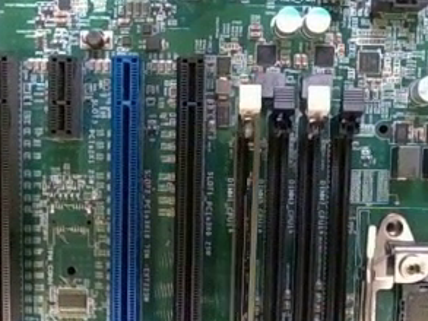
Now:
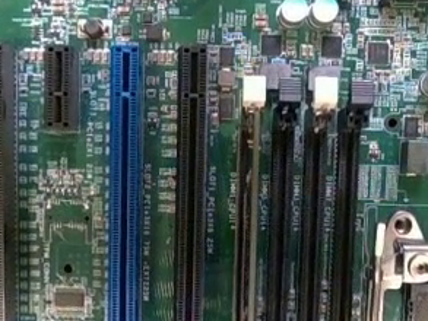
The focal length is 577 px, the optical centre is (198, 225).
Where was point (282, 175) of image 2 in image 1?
[277, 180]
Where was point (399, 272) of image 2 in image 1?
[391, 272]
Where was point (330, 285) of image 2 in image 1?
[325, 285]
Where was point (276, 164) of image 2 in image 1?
[272, 169]
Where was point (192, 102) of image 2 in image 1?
[190, 110]
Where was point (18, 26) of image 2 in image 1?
[22, 38]
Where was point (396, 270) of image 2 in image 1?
[388, 271]
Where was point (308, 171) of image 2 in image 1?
[303, 176]
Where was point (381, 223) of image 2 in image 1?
[373, 226]
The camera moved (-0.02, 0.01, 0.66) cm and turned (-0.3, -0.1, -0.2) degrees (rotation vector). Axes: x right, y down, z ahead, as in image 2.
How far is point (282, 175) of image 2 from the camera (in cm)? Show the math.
In image 1: (277, 180)
Lens distortion: small
Without the rotation = (277, 180) rotated by (0.3, 0.1, 0.2) degrees = (278, 177)
Parallax in x = 278 - 282 = -4 px, too small to triangulate
Depth ≈ 17.9 cm
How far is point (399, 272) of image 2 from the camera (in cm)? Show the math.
In image 1: (391, 272)
Lens distortion: small
Without the rotation = (391, 272) rotated by (0.3, 0.1, 0.2) degrees = (392, 270)
Parallax in x = 392 - 399 = -7 px, too small to triangulate
Depth ≈ 18.0 cm
